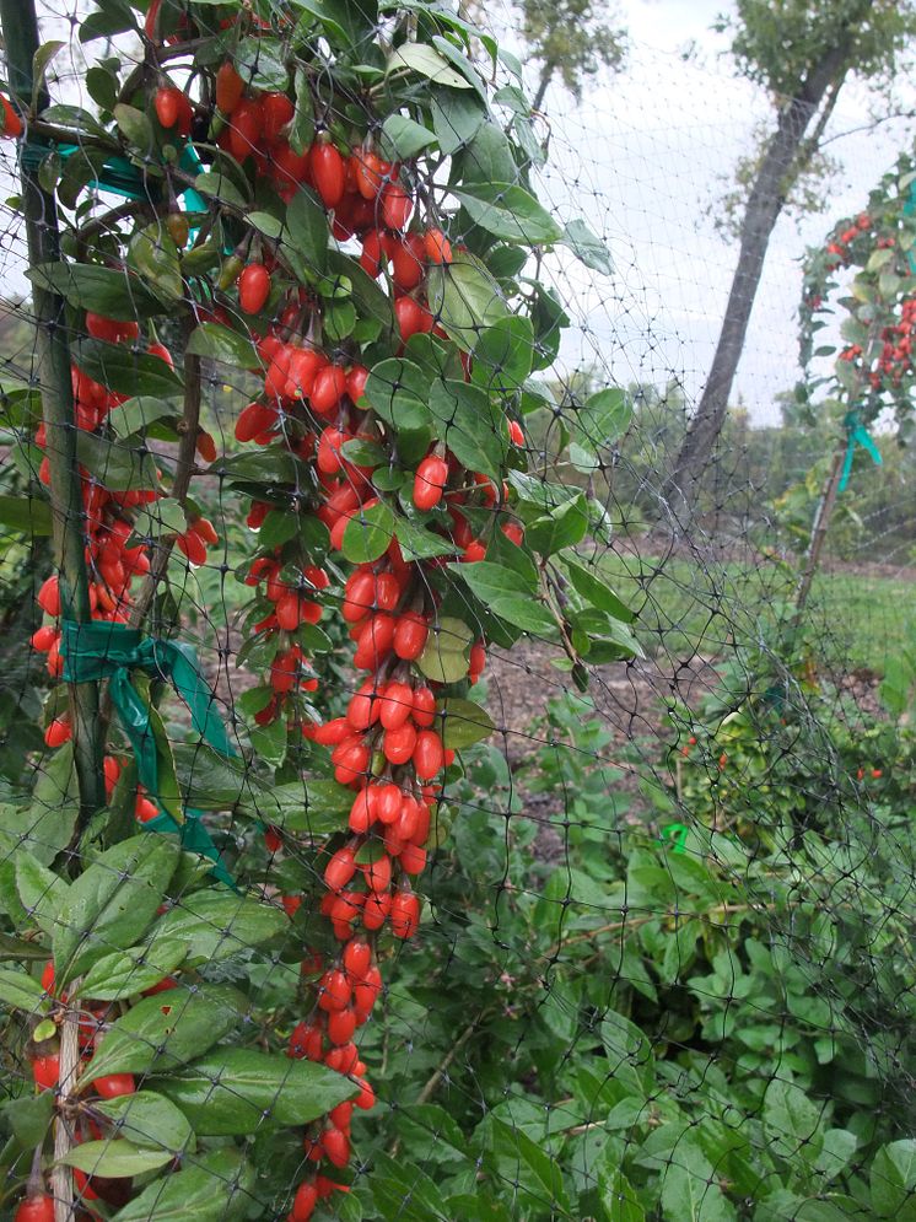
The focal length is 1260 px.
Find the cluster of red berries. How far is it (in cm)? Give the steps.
Position in the image: (106, 532)
Edges: (109, 793), (120, 322)
Size in pixels = √((120 - 109)² + (793 - 322)²) = 471 px
Physical size ≈ 20.7 cm
Depth = focal length × physical size / size in pixels = 1260 × 20.7 / 471 = 55.4 cm
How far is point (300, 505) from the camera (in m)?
0.568
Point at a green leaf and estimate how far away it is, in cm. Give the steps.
Position in the image: (254, 1092)
Edges: (161, 1092), (355, 1089)
Size in pixels = √((355 - 161)² + (1092 - 1089)²) = 194 px
Physical size ≈ 7.4 cm
Depth = focal length × physical size / size in pixels = 1260 × 7.4 / 194 = 48.1 cm
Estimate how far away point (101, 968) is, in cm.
47.8
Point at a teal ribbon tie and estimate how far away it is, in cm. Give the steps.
Position in the image: (134, 711)
Edges: (104, 623), (232, 886)
Size in pixels = √((232 - 104)² + (886 - 623)²) = 292 px
Physical size ≈ 12.2 cm
Depth = focal length × physical size / size in pixels = 1260 × 12.2 / 292 = 52.6 cm
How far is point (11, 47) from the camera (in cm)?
49.8
